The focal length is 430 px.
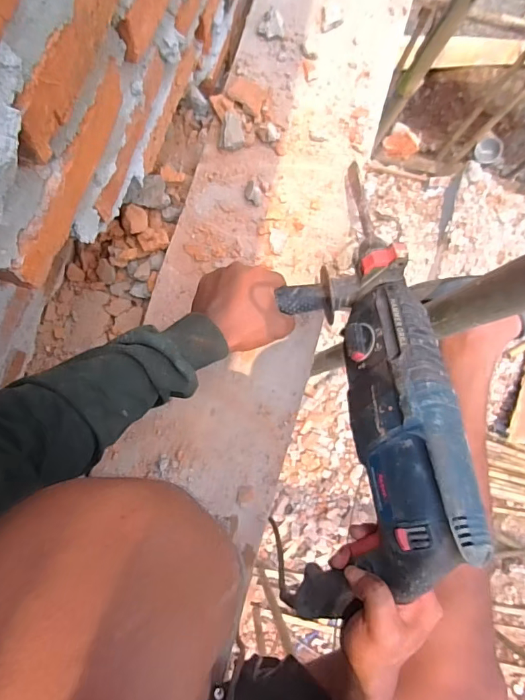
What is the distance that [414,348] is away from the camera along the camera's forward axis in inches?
15.53

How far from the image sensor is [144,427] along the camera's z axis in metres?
0.537

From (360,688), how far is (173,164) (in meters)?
0.636

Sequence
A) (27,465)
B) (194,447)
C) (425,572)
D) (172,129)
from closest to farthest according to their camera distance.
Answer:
1. (27,465)
2. (425,572)
3. (194,447)
4. (172,129)

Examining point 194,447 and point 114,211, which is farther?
point 194,447

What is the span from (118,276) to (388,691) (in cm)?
53.8

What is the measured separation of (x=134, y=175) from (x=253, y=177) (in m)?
0.217

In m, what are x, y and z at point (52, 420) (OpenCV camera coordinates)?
(-0.155, 0.052, 0.317)

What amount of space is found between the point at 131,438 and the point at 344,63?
608mm

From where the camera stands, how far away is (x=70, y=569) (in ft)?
0.450

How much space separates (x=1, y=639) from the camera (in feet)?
0.405

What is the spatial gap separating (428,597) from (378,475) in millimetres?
109

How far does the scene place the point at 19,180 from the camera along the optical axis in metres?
0.266

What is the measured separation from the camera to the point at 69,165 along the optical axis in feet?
0.942

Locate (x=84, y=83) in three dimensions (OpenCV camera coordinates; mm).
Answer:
(-110, -165, 266)

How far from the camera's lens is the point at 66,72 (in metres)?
0.241

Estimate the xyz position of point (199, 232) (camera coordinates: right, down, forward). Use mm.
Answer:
(-85, -157, 576)

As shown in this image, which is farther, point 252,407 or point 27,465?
point 252,407

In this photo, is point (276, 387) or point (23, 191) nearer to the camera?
point (23, 191)

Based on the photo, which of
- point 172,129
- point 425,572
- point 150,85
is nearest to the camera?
point 425,572

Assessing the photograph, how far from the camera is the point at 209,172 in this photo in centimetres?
58.7

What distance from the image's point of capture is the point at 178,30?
0.401 m

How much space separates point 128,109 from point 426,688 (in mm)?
583
